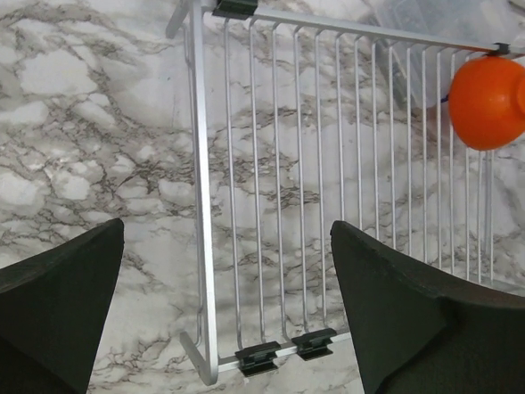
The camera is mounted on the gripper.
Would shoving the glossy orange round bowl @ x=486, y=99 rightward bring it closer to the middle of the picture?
no
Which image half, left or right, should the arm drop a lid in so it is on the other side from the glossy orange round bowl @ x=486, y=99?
left
